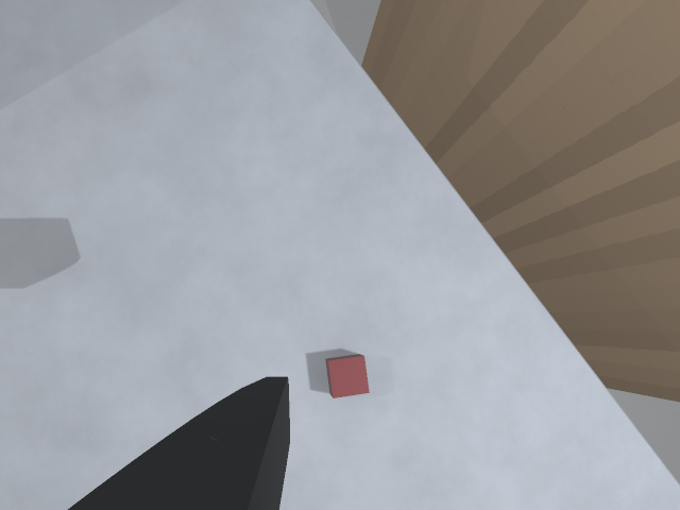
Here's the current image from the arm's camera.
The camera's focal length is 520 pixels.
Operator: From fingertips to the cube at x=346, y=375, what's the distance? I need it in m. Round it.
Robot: 0.29 m
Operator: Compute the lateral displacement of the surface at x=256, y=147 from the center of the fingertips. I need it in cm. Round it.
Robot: 12 cm to the left
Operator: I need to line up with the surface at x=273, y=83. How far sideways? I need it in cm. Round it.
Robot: 11 cm to the left
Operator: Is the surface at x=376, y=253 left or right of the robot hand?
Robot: left
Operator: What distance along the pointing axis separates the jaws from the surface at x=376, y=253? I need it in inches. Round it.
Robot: 13 in
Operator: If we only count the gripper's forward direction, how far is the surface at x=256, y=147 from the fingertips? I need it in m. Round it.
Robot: 0.35 m
